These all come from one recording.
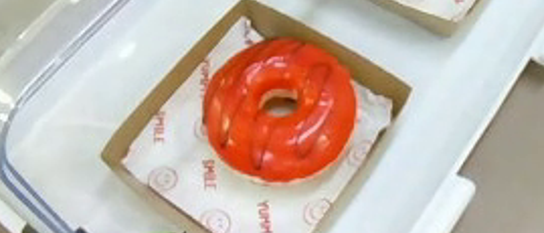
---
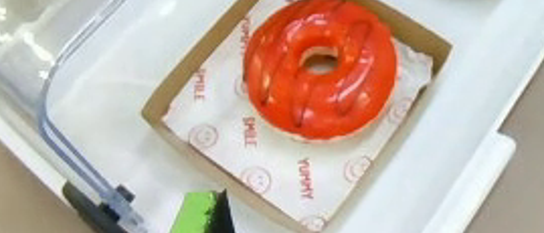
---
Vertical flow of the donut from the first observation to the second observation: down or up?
up
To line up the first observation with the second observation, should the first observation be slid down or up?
up
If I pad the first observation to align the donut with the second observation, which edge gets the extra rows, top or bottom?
bottom
